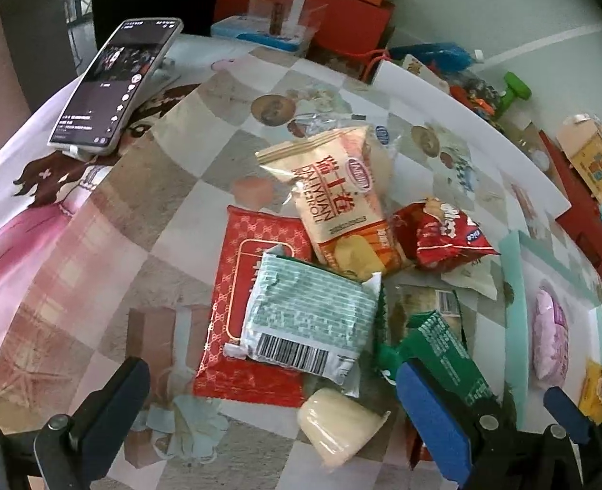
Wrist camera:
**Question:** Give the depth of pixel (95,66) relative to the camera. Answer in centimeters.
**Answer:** 18.8 cm

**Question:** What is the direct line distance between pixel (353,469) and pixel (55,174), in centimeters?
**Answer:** 30.1 cm

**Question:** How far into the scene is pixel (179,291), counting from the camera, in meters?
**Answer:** 0.157 m

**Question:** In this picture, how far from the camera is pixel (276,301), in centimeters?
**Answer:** 13.2 cm

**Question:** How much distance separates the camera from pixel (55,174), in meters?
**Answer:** 0.169 m

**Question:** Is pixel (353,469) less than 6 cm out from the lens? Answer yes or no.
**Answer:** no

